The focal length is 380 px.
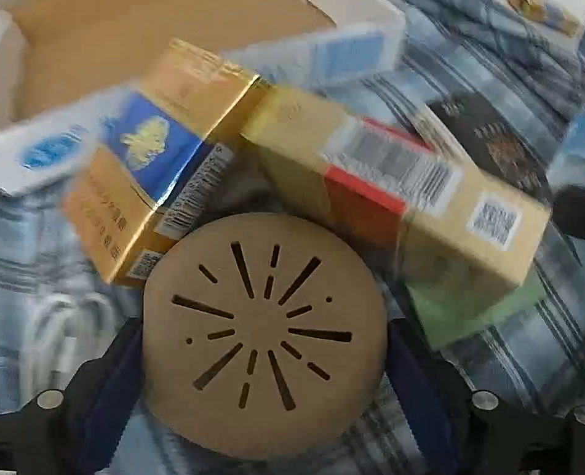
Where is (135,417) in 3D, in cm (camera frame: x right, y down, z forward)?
(-5.4, 6.4, 11.3)

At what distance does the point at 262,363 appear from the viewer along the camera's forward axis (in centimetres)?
10.1

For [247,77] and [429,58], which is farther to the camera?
[429,58]

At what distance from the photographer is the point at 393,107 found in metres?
0.201

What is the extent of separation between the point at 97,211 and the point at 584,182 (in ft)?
0.577

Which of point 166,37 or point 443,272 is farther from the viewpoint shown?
point 166,37

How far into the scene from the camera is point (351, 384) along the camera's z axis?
0.099 metres

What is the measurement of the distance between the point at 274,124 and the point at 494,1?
0.263 m

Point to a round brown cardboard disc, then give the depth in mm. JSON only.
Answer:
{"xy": [264, 336], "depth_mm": 105}

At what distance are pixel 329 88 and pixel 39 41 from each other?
0.246 metres

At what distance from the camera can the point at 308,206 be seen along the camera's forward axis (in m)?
0.130

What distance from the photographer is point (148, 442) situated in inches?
4.30

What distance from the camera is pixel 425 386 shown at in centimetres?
8.4

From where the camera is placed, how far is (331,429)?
97 millimetres

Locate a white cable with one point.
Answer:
(64, 331)

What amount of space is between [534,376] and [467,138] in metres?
0.105

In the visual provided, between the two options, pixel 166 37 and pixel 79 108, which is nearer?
pixel 79 108

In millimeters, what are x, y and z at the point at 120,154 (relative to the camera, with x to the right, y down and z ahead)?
(-64, -31, 130)

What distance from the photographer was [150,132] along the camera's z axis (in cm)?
12.6
